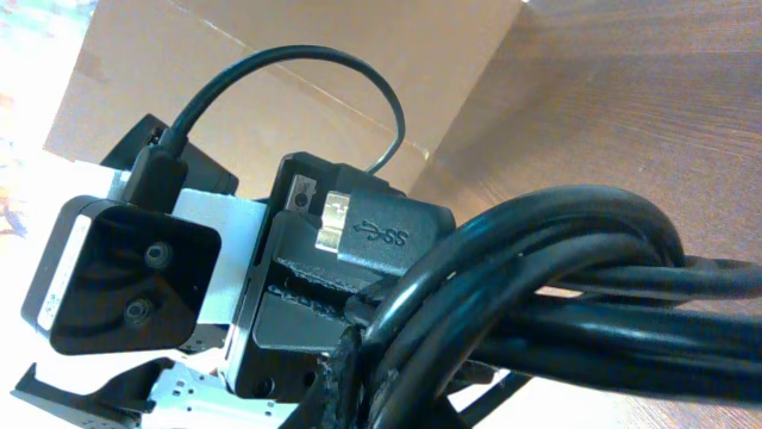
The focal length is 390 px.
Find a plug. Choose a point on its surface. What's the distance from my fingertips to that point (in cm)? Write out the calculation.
Where the fingertips would meet: pixel (377, 354), depth ~ 9.5 cm
Plug: pixel (382, 230), depth ~ 11.0 cm
Ahead = object depth - fingertip depth = 11.0 - 9.5 = 1.5 cm
Right of the fingertips ~ 0.2 cm
Down from the fingertips ~ -3.0 cm
Total distance = sqrt(ahead**2 + right**2 + down**2) = sqrt(1.5**2 + 0.2**2 + (-3.0)**2) = 3.4 cm
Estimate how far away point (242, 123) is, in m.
0.87
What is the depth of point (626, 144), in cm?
46.6
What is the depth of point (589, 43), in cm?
61.6
